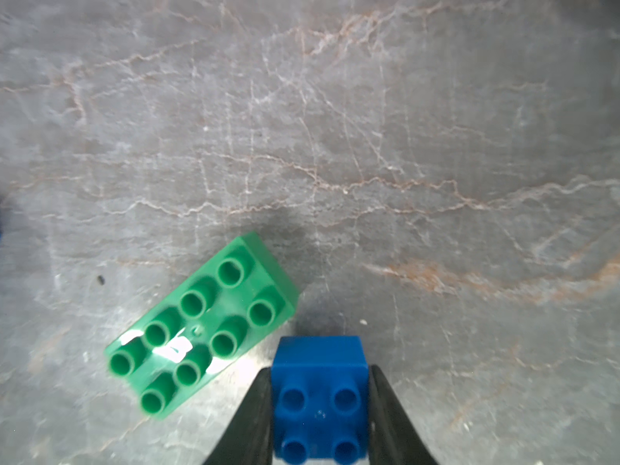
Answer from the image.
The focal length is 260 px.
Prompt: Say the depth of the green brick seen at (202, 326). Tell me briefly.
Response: The z-distance from the camera to the green brick seen at (202, 326) is 91 mm.

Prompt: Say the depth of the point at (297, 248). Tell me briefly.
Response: The z-distance from the camera to the point at (297, 248) is 107 mm.

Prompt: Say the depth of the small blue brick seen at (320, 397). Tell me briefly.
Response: The z-distance from the camera to the small blue brick seen at (320, 397) is 84 mm.

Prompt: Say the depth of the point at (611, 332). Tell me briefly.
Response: The z-distance from the camera to the point at (611, 332) is 104 mm.

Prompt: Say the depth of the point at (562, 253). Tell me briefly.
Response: The z-distance from the camera to the point at (562, 253) is 102 mm.

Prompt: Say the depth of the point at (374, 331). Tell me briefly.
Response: The z-distance from the camera to the point at (374, 331) is 109 mm.

